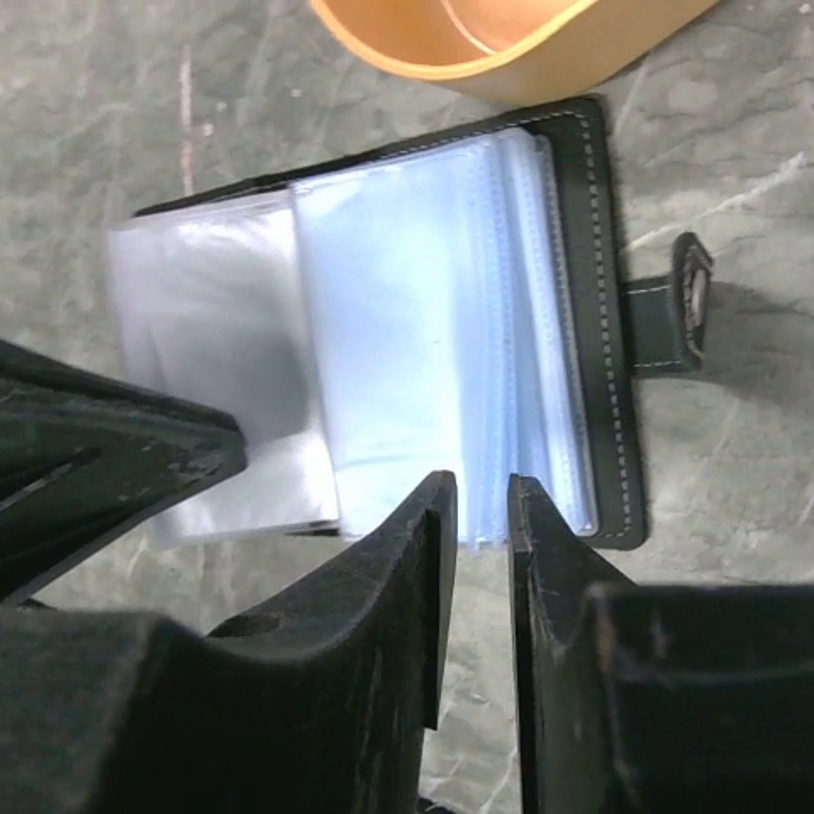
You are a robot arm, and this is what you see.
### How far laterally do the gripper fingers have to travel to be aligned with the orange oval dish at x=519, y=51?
7 millimetres right to line up with the orange oval dish at x=519, y=51.

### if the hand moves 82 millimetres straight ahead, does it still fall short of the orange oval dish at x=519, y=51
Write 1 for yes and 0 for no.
0

